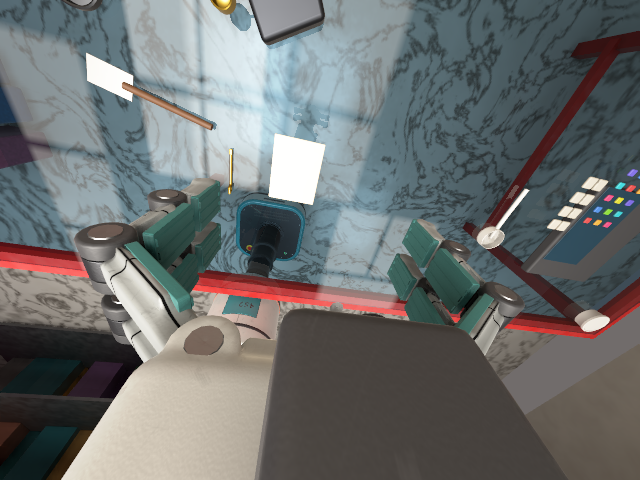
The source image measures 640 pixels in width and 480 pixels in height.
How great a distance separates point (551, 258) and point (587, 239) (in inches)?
4.25

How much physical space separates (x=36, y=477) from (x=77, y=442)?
0.27 metres

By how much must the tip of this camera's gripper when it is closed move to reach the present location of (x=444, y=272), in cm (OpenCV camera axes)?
(6.5, 2.1, -3.8)

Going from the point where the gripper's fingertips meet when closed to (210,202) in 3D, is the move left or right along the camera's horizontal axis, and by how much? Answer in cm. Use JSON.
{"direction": "left", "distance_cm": 5.6}

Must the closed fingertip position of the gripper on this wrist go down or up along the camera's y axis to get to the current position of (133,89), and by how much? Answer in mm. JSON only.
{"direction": "up", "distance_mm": 325}

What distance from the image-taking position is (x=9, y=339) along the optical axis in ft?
7.58

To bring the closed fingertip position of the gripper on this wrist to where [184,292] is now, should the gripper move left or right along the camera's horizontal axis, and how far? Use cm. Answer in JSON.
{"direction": "left", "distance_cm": 3.3}

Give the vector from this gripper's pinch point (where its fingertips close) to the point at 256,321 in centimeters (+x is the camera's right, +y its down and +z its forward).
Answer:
(-23.0, 30.4, 67.3)

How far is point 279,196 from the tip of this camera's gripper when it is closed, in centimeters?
52.1

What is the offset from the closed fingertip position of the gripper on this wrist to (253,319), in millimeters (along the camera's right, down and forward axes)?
(-240, 296, 672)

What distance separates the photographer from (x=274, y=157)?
1.924ft

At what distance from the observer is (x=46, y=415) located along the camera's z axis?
1.97 m

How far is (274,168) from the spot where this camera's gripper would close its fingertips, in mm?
503

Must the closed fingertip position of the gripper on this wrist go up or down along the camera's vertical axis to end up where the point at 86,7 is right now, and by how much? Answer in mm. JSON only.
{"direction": "up", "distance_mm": 423}

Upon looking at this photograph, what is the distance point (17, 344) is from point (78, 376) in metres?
0.66

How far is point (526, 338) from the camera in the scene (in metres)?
2.73

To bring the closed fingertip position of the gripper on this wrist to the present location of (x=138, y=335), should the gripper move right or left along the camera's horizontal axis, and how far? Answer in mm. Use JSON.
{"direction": "left", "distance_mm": 61}

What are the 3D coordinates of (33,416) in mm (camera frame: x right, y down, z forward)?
(-2524, 1555, 1975)

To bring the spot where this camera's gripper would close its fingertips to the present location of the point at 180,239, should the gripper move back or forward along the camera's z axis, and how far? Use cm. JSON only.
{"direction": "back", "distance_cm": 5.5}

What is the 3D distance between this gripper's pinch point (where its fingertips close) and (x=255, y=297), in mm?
797
